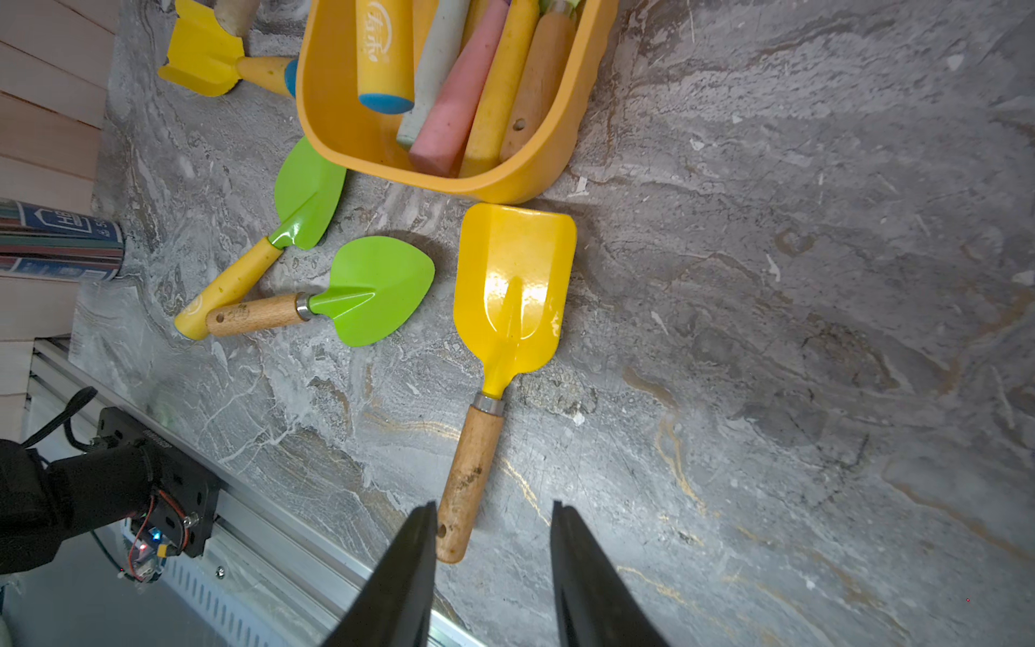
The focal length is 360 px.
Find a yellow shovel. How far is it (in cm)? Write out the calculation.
Position in the image: (515, 243)
Edges: (481, 497), (522, 209)
Span in pixels = sqrt((522 - 481)**2 + (497 - 209)**2) = 291 px
True span ~ 15.4 cm
Depth = focal length * true span / span in pixels = 360 * 15.4 / 291 = 19.1 cm
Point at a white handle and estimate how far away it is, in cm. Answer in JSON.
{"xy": [440, 52], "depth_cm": 21.9}
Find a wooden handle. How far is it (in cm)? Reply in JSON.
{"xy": [483, 425], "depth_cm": 20.6}
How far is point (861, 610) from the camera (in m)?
0.157
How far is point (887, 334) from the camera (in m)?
0.157
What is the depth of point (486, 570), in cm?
22.5
